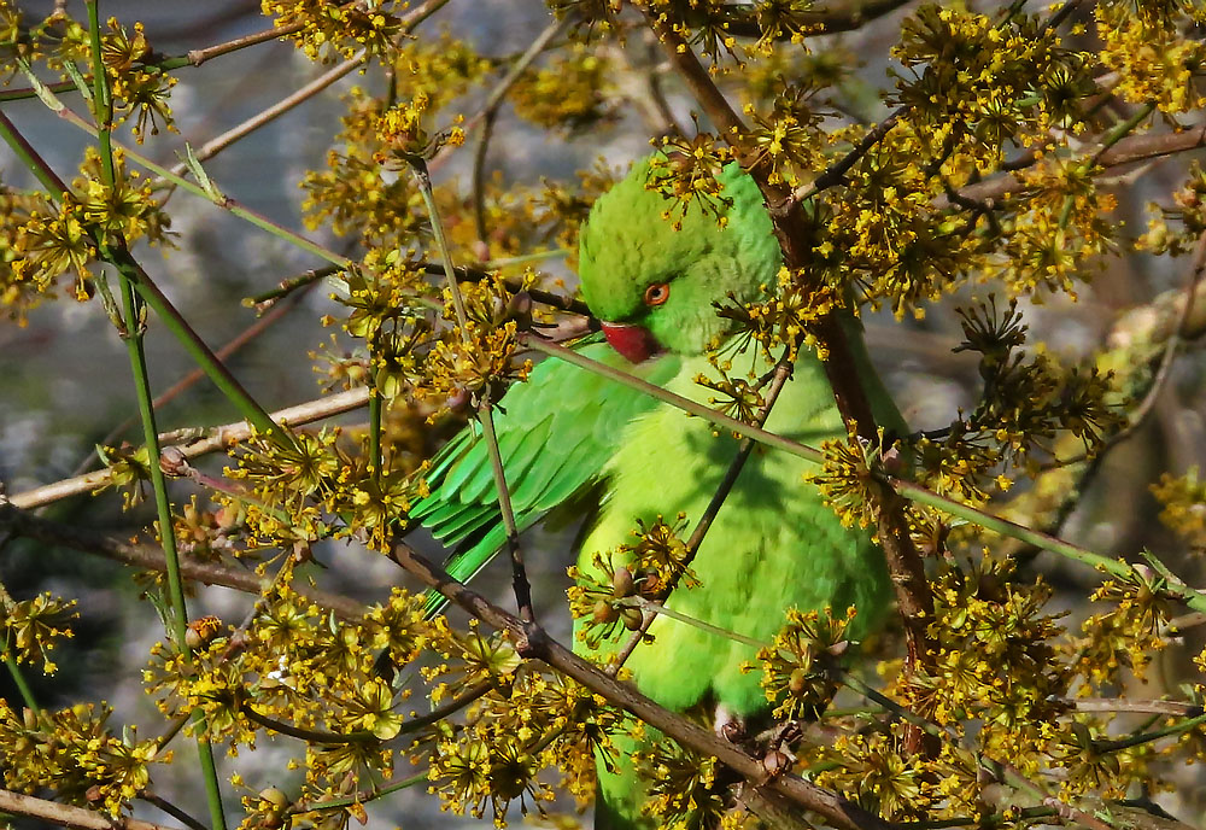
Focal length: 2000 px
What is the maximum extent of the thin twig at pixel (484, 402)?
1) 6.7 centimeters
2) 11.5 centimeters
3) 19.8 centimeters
2) 11.5 centimeters
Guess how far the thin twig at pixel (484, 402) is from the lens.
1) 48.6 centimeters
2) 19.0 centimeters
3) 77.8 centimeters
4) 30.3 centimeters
1) 48.6 centimeters
